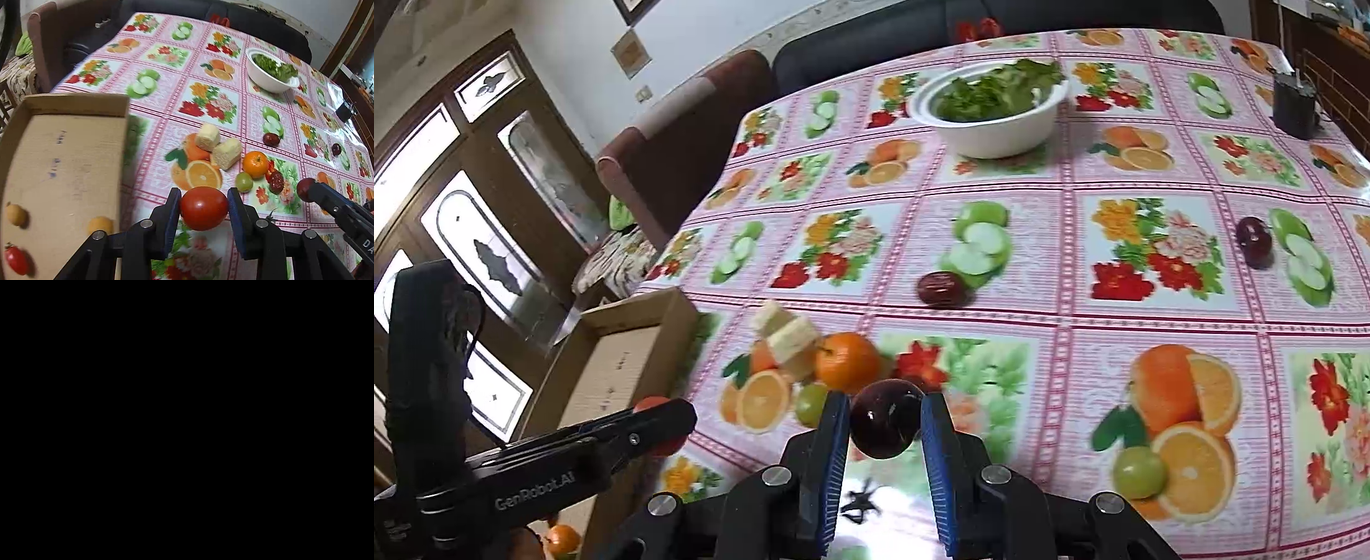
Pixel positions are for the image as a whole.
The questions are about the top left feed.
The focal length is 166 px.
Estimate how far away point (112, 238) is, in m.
0.07
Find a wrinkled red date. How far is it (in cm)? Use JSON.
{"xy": [277, 181], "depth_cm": 20.6}
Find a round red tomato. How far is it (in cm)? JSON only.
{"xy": [204, 209], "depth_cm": 10.3}
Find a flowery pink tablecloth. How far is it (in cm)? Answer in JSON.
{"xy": [169, 86], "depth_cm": 27.5}
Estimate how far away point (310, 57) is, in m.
1.18
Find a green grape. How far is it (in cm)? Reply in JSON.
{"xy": [244, 182], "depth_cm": 19.3}
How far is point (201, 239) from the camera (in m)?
0.16
